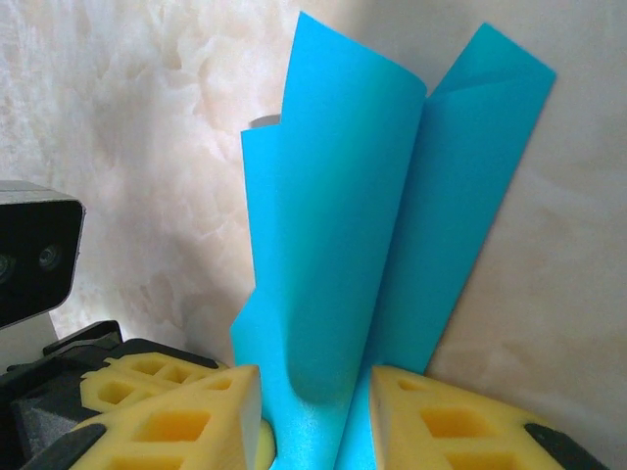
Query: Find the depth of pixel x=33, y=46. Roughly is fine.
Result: It's 269 mm away.
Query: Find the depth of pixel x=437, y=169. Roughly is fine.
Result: It's 73 mm away.
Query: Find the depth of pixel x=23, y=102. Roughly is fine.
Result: It's 322 mm away.
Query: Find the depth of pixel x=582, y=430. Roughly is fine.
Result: It's 67 mm away.
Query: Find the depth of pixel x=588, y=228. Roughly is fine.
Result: It's 61 mm away.
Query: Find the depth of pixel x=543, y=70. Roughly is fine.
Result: It's 61 mm away.
